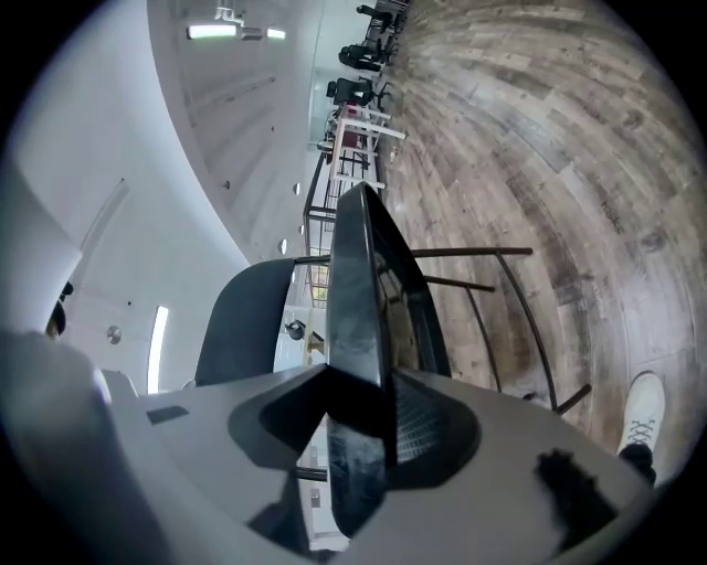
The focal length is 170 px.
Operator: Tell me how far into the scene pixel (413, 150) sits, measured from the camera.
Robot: 130.3 centimeters
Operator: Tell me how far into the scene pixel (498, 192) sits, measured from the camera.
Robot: 53.8 centimeters
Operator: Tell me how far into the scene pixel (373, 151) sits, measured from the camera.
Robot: 266.8 centimeters
